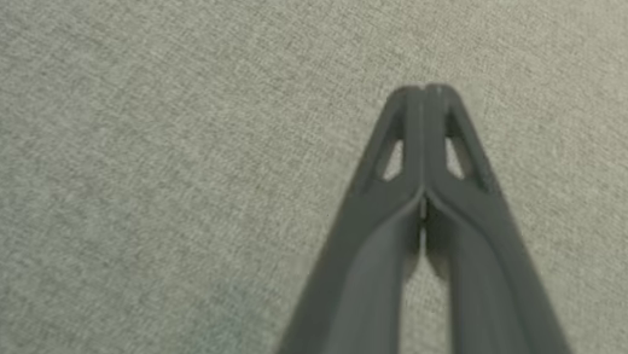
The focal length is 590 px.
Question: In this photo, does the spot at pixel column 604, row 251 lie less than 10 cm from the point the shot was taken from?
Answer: Nope

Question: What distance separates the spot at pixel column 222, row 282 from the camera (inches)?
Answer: Looks like 6.1 in.

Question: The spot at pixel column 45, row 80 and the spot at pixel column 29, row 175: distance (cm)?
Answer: My estimate is 2.6 cm.

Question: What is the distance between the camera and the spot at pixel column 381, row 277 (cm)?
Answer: Around 7.3 cm.

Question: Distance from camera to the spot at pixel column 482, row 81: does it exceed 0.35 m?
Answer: Nope

